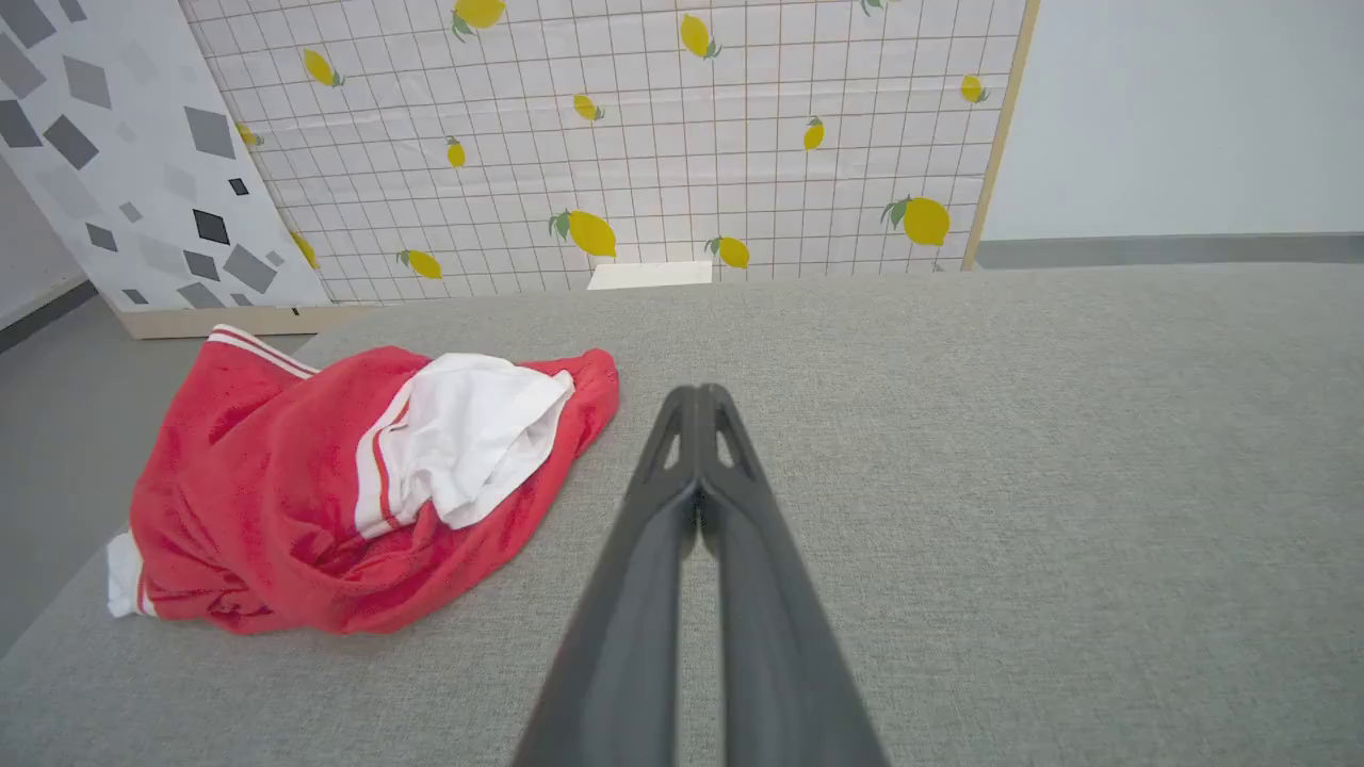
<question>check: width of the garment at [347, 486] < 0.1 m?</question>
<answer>No</answer>
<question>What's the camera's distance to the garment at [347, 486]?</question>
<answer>0.221 m</answer>
